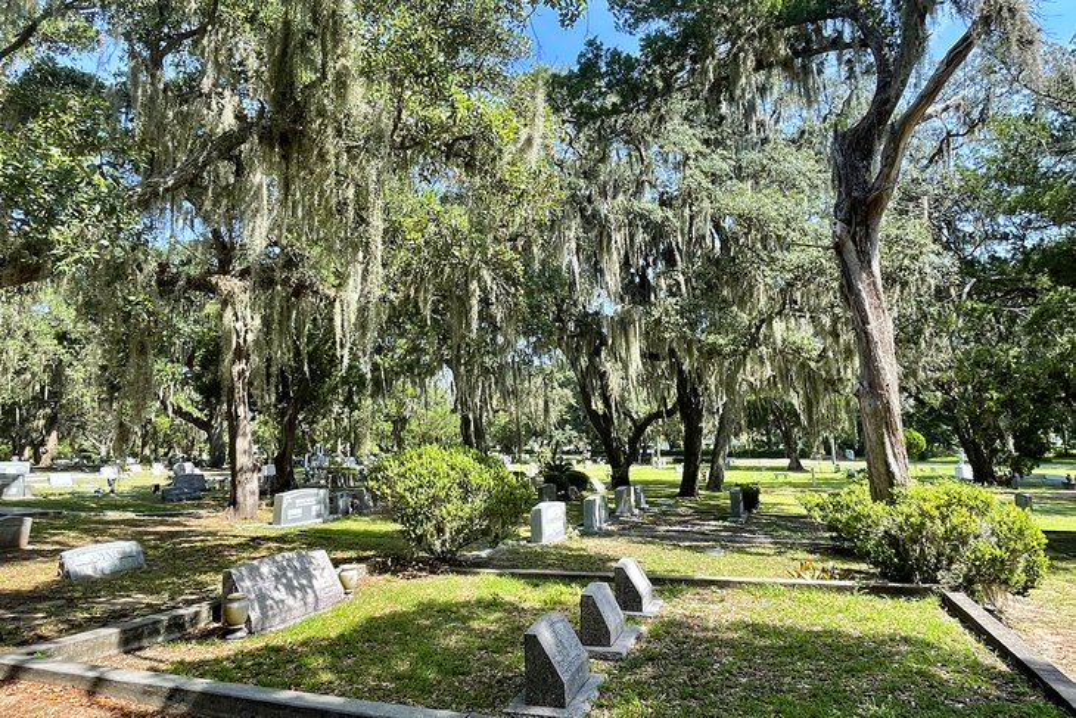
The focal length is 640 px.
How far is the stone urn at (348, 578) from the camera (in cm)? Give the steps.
Edges: (348, 565), (349, 595)
Actual size ≈ 35.6 cm
Apparent size = √((349 − 348)² + (595 − 565)²) = 30 px
Depth = focal length × actual size / apparent size = 640 × 35.6 / 30 = 759.5 cm
